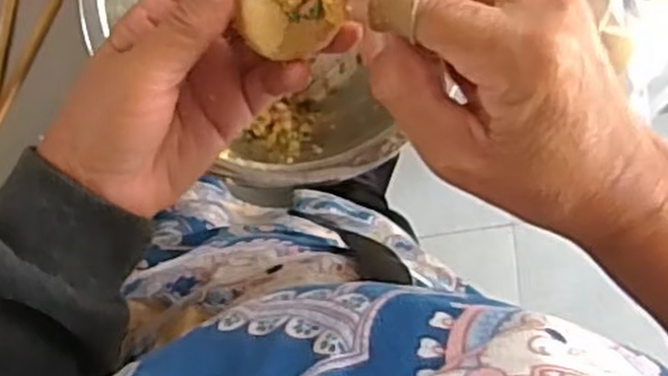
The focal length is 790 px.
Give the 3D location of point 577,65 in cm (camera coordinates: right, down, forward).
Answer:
(8.1, -4.3, 28.6)

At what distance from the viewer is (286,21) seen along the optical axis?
31.6cm

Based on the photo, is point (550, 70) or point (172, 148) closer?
point (550, 70)

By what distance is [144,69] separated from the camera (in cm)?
31.9

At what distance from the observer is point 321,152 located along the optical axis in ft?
1.630

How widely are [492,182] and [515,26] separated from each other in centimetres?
5.9

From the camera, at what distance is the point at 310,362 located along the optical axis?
0.233m

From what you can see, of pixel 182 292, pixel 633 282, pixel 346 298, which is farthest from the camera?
pixel 182 292

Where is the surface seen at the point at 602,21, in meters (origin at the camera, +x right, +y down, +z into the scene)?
(0.143, -0.092, 0.459)

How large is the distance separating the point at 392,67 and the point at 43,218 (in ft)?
0.523

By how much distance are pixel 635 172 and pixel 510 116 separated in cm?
5.6

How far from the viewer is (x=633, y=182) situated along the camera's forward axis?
313mm

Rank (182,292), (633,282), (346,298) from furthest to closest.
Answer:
(182,292)
(633,282)
(346,298)

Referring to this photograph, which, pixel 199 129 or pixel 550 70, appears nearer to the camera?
pixel 550 70

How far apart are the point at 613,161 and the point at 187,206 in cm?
40.1

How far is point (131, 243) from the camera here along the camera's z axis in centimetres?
36.4

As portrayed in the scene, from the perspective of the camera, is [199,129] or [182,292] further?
[182,292]

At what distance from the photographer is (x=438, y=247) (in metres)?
0.946

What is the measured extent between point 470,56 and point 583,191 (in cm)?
6.9

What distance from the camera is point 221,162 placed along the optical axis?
462 mm

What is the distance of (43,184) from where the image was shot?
327 millimetres

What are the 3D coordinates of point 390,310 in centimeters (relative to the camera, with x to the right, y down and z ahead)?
(1.6, 3.7, 24.8)

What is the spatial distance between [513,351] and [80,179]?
19.6 cm
